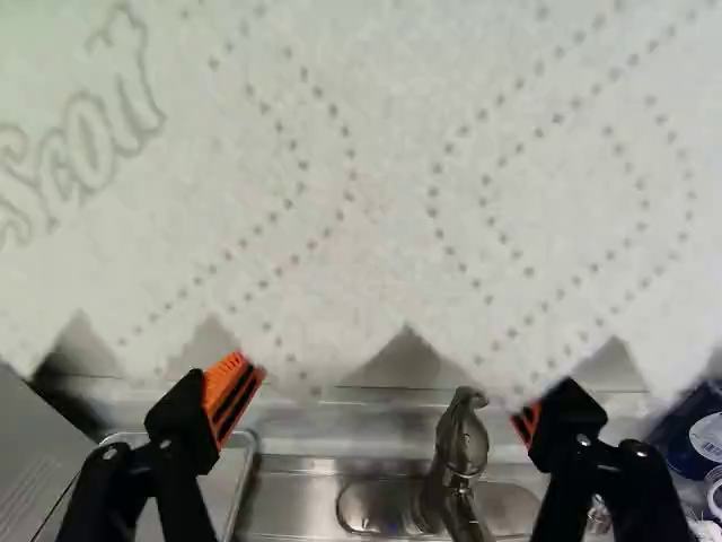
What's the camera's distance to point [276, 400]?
37 cm.
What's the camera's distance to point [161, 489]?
9 cm.
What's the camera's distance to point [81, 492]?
9 cm.
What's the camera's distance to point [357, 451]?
40 cm.
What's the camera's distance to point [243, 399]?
15 cm.
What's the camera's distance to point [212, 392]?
13 cm.
